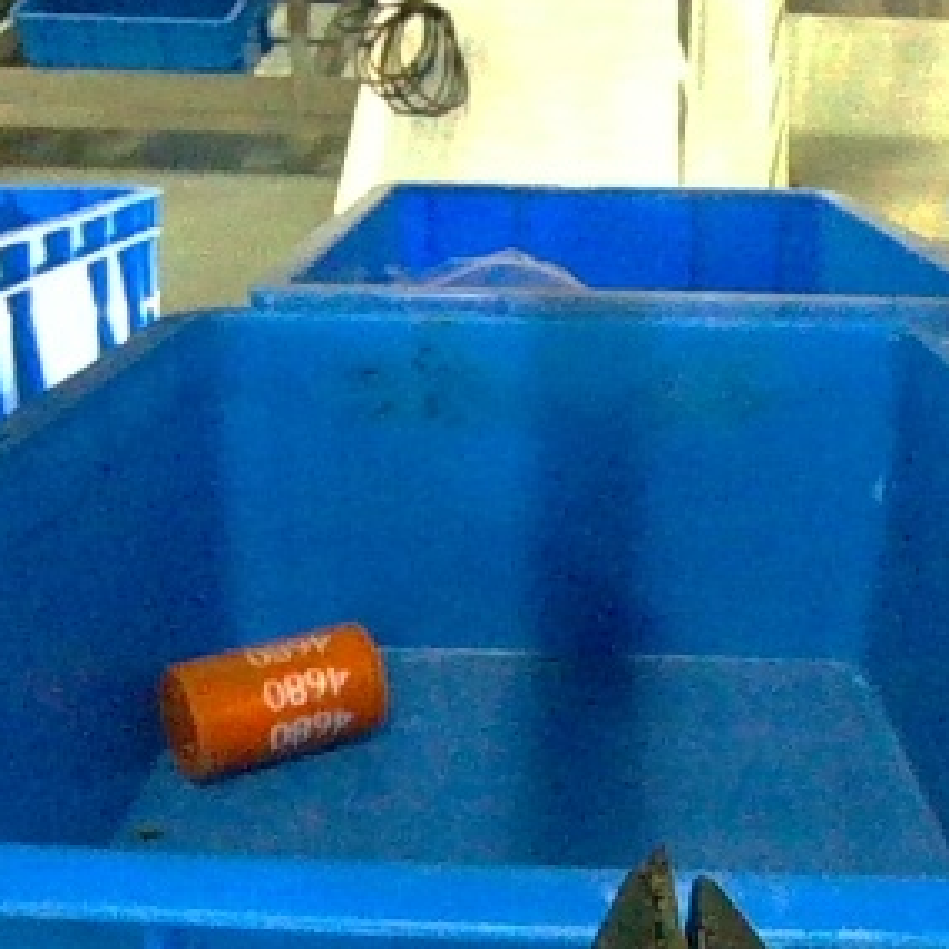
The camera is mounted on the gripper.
Compute the real length of the orange cap. (in m) 0.086 m
What width must the gripper clear to close on the orange cap, in m? 0.044 m
From the camera, how far is the orange cap, in m? 0.519 m
